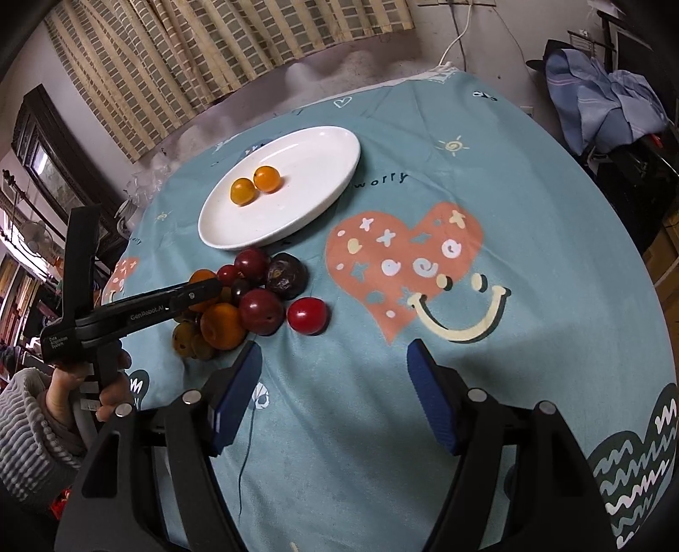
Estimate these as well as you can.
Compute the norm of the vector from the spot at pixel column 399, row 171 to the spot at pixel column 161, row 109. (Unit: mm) about 1221 mm
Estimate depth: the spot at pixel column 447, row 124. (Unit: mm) about 301 mm
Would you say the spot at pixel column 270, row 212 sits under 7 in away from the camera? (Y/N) N
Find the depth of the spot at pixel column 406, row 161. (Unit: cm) about 28 cm
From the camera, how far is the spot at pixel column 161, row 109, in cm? about 81 cm
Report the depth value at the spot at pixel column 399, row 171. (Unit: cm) about 28 cm
